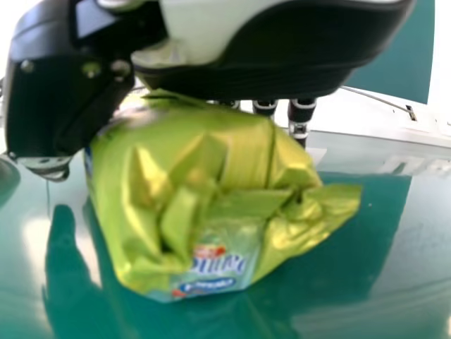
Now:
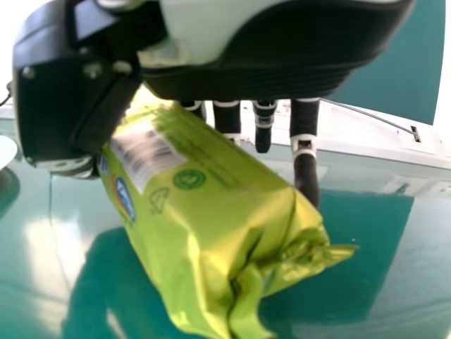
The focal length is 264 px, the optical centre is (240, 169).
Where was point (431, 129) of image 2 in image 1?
[426, 108]
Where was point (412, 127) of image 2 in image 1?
[407, 106]
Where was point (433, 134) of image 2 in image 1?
[428, 113]
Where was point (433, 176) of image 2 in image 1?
[429, 155]
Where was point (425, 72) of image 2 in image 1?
[420, 51]
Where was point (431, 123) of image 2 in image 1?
[425, 102]
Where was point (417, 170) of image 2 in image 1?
[414, 149]
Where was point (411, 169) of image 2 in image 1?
[408, 148]
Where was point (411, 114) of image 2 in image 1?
[405, 94]
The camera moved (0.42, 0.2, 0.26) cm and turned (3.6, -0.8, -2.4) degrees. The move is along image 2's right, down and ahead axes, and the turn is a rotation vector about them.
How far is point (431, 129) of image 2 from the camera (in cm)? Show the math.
In image 1: (426, 108)
Lens distortion: too large to triangulate
Depth by eye ≈ 55.3 cm
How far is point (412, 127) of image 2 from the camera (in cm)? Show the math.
In image 1: (407, 106)
Lens distortion: too large to triangulate
Depth by eye ≈ 53.5 cm
